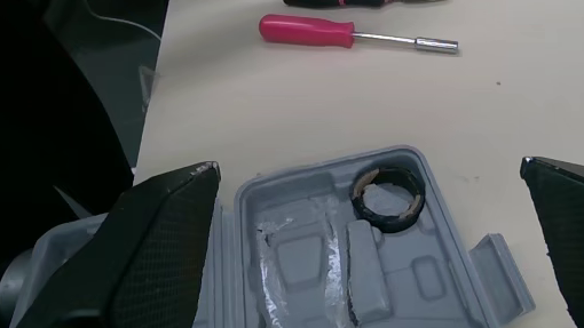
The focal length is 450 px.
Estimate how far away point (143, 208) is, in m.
0.072
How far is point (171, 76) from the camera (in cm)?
43.5
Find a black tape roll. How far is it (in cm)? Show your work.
Location: (400, 176)
Edge pixels: (350, 200), (424, 200)
Size in the image = 424 - 350 = 74 px
Real size ≈ 4.3 cm
Distance from the camera = focal length · real size / size in the image = 450 · 4.3 / 74 = 26.1 cm
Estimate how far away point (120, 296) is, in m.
0.058
